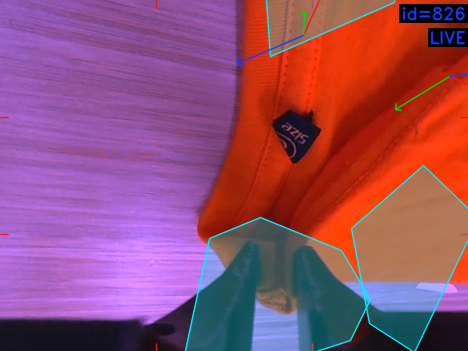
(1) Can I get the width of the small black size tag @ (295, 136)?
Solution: Approximately 0.5 inches.
